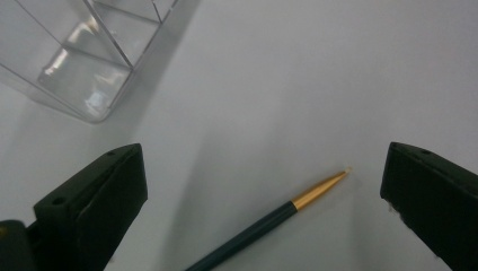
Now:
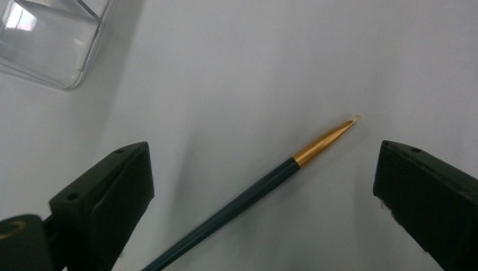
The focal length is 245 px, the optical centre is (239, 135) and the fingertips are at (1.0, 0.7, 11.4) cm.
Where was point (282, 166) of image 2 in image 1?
[281, 208]
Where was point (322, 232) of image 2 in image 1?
out of view
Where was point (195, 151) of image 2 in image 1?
[197, 186]
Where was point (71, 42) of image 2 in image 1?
[105, 84]
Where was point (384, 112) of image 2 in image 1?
[374, 166]
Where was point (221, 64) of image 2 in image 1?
[231, 112]
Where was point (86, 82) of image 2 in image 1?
[111, 118]
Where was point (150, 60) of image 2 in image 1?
[170, 104]
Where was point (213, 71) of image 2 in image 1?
[223, 117]
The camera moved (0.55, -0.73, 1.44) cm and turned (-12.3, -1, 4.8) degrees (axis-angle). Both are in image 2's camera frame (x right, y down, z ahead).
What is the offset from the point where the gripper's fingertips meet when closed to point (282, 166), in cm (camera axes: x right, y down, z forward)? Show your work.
Same point in image 1: (281, 208)
Lens distortion: small
Corrected for the turn = (281, 208) rotated by (12.3, 1, -4.8) degrees = (287, 150)
Disparity in y = 150 - 166 = -16 px
Pixels from centre = 150 - 135 = 15 px
Depth = (focal length * move down - pixels from centre * move ahead) / disparity = (245 * (-0.73) - 15 * 1.44) / (-16) = (-178.85 - 21.6) / (-16) = -200.45 / (-16) = 12.5 cm
Right of the camera = (x - centre x) * depth / focal length = (282 - 239) * 12.5 / 245 = 2.2 cm
Down from the camera = (y - centre y) * depth / focal length = (166 - 135) * 12.5 / 245 = 1.6 cm
Offset = (right, down, depth) - fingertips = (2.2, 1.6, 12.5) - (1.0, 0.7, 11.4) = (1.2, 0.9, 1.1) cm
Would closing now pinch that exact spot? maybe
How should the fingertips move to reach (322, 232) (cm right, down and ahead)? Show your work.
Same point in image 1: out of view, so can't triangulate
Estimated depth ~ 12.6 cm
Right of the camera = (x - centre x) * depth / focal length = (322 - 239) * 12.6 / 245 = 4.3 cm
Down from the camera = (y - centre y) * depth / focal length = (232 - 135) * 12.6 / 245 = 5.0 cm
Offset = (right, down, depth) - fingertips = (4.3, 5.0, 12.6) - (1.0, 0.7, 11.4) = (3.3, 4.3, 1.2) cm
Would closing now pinch that exact spot? no
